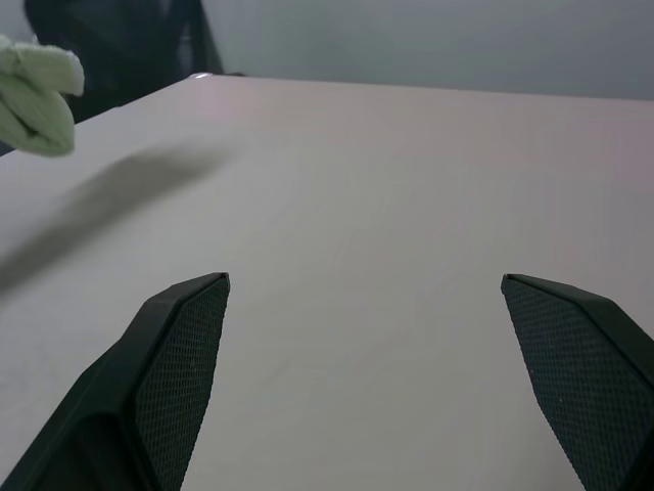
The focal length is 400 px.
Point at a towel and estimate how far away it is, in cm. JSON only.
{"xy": [36, 92], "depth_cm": 35.7}
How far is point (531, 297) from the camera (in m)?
0.089
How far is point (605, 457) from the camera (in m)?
0.066
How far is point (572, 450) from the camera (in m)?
0.076
